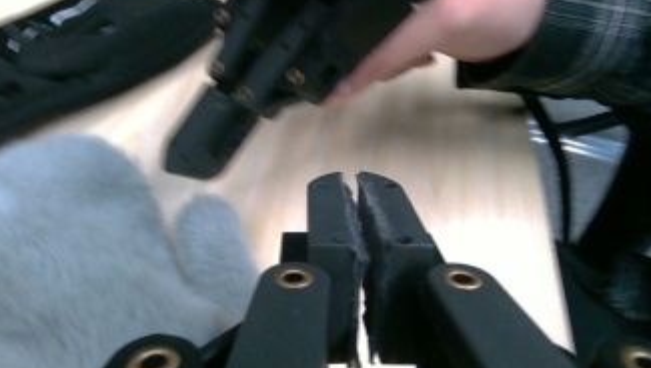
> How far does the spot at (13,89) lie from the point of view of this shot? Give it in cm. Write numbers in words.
twenty-two centimetres
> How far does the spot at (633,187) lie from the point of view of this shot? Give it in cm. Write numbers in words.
thirty-seven centimetres
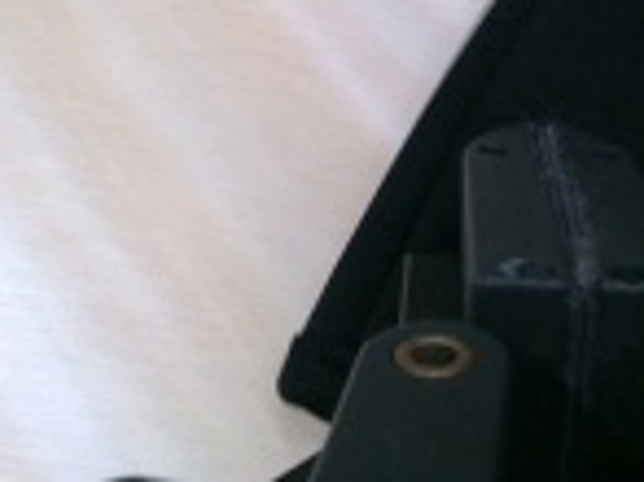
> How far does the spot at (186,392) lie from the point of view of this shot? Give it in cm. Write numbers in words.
twelve centimetres
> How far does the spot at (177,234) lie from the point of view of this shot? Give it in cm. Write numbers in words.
twelve centimetres
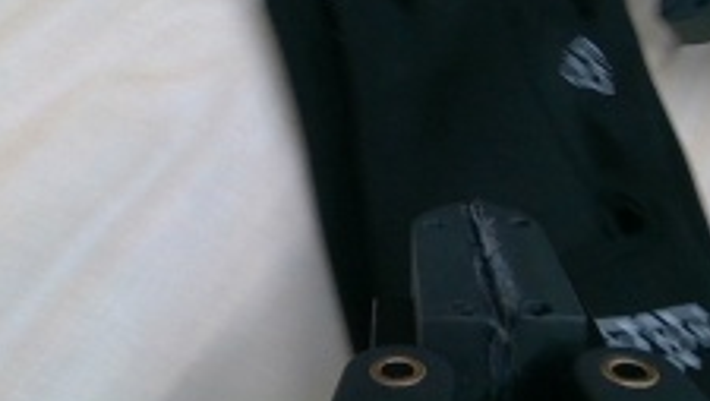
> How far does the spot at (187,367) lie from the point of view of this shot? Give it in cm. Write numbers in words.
sixteen centimetres
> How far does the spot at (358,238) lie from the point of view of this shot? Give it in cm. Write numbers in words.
seventeen centimetres
